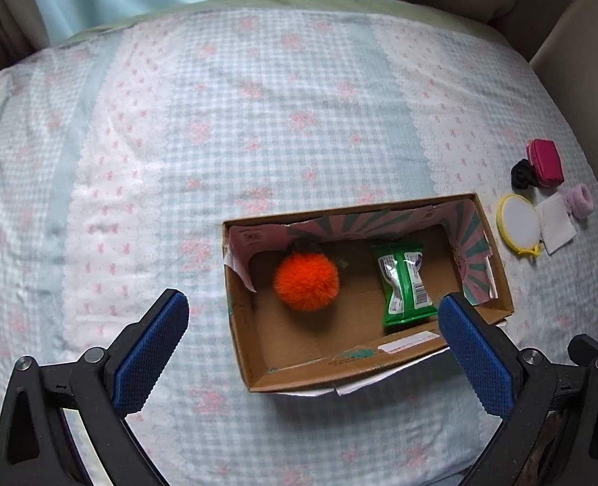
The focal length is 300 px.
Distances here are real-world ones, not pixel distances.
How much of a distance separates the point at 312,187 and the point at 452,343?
0.354 meters

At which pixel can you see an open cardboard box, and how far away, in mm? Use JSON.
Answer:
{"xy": [241, 328], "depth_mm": 284}

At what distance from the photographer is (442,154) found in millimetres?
462

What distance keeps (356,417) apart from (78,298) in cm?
42.9

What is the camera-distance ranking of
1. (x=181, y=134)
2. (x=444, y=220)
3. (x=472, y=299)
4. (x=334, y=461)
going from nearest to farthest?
1. (x=334, y=461)
2. (x=472, y=299)
3. (x=444, y=220)
4. (x=181, y=134)

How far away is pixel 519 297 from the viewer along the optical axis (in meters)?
0.397

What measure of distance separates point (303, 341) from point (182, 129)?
1.229 feet

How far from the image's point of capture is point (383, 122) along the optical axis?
467 mm

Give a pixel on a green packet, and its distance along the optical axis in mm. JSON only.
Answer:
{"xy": [404, 282], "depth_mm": 353}

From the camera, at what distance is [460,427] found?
334 millimetres

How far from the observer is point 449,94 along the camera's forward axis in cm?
49.6

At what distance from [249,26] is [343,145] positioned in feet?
1.183

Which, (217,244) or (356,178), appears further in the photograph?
(356,178)

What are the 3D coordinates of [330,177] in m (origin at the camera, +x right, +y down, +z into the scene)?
(0.046, -0.098, 0.434)

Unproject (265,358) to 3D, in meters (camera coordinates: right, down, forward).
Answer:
(-0.042, 0.146, 0.353)

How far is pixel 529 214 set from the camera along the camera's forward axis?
0.427 meters

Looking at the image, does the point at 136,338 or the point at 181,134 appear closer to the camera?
the point at 136,338

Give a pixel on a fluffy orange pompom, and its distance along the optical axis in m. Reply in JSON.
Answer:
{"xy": [306, 282], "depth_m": 0.324}

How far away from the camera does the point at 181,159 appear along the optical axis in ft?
1.396

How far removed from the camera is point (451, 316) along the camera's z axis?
0.099 meters
